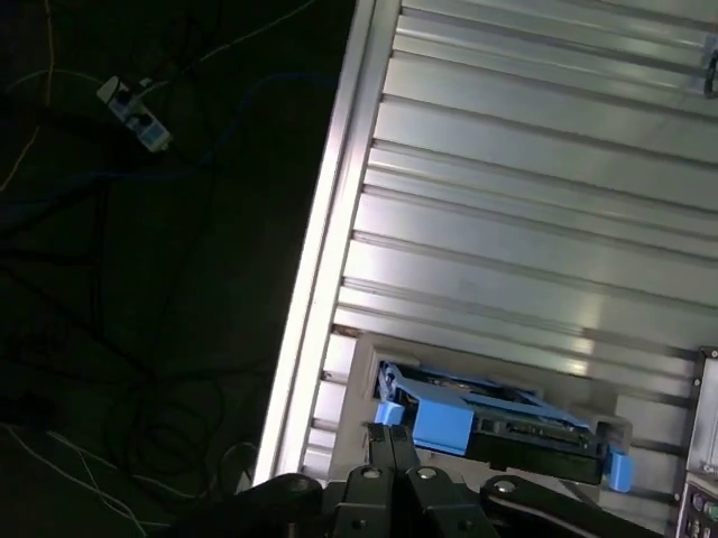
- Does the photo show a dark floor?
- yes
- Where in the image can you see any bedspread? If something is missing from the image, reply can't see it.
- can't see it
